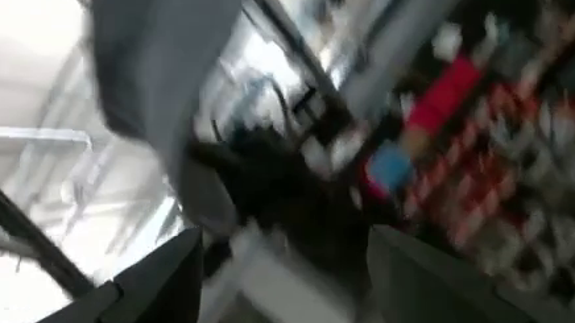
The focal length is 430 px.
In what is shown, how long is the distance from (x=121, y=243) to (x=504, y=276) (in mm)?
3512

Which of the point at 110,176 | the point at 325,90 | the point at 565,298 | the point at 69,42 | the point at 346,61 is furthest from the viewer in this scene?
the point at 346,61

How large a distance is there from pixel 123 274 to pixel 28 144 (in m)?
3.07

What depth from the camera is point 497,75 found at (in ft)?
6.73

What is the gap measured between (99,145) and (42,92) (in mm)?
764

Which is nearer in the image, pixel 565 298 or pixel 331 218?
pixel 331 218

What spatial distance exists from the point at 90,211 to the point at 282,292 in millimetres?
2979

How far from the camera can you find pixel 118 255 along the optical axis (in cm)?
429.0

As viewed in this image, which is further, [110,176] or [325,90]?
[110,176]

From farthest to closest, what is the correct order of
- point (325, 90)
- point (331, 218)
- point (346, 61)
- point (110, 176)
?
point (346, 61)
point (110, 176)
point (331, 218)
point (325, 90)

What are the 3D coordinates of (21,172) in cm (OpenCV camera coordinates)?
(-181.3, 7.1, 271.8)

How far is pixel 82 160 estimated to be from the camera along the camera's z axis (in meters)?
3.14

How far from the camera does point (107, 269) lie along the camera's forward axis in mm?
4257

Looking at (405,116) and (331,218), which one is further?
(405,116)

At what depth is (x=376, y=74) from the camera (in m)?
5.16

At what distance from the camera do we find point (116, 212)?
3.88 meters

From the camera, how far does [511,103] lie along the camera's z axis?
201.8 centimetres

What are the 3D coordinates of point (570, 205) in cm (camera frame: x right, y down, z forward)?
(120.8, 18.9, 195.2)

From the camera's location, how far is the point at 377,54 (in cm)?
517.1

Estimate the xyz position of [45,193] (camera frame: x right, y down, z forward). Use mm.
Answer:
(-1818, 237, 3010)

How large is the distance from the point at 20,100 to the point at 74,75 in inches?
14.75

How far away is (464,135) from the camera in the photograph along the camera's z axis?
2.08 metres

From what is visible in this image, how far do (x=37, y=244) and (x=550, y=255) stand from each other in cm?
204.5
